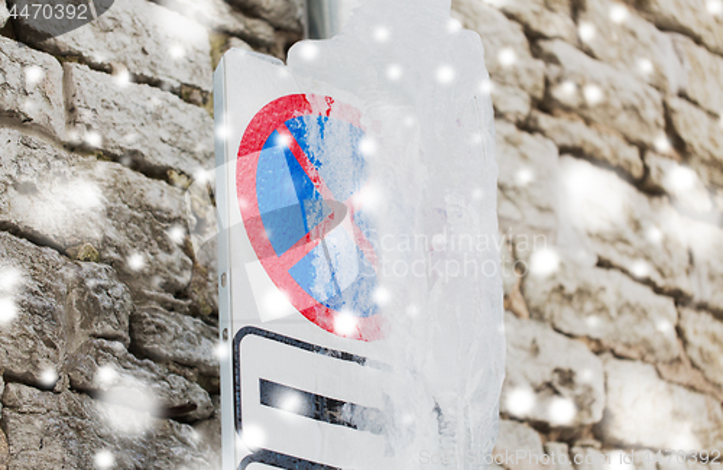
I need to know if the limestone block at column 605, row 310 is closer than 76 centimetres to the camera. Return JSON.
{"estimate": false}
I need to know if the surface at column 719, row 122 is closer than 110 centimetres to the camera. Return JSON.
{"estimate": false}
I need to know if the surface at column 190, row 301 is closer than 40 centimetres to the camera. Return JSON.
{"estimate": false}
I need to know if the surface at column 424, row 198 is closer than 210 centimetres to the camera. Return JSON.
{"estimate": true}
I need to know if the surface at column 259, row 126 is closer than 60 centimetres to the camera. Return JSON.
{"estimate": false}
